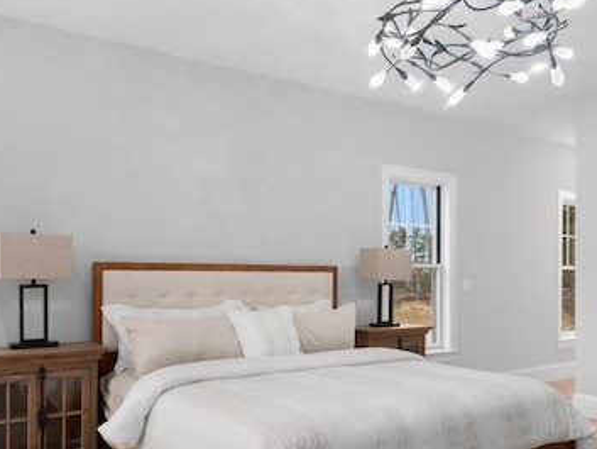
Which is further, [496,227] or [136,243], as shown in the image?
[496,227]

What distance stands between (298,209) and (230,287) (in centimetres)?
96

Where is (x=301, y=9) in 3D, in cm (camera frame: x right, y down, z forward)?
(2, -125, 374)

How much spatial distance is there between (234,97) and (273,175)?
0.66 metres

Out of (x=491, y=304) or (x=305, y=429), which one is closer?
(x=305, y=429)

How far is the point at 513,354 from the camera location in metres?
6.51

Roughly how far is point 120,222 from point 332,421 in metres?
2.39

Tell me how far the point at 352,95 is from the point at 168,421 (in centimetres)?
350

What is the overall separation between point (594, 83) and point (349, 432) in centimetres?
405

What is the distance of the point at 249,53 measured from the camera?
449 centimetres

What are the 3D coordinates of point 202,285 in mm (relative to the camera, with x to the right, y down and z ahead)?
(-683, 436, 4405)

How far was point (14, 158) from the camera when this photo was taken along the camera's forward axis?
387 centimetres

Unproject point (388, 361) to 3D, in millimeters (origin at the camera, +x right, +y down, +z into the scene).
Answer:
(567, 868, 3888)

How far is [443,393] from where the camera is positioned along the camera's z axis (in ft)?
9.54

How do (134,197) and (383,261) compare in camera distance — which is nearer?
(134,197)

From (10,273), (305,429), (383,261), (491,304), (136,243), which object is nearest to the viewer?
(305,429)

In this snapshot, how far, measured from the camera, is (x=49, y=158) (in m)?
4.00

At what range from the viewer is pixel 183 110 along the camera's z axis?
15.0 feet

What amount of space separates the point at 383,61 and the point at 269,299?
1.94 metres

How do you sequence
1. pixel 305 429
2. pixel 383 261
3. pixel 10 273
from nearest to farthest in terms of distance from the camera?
pixel 305 429 < pixel 10 273 < pixel 383 261

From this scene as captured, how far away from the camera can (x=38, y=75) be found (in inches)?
157

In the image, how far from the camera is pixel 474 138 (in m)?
6.37

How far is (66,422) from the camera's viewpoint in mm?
3585
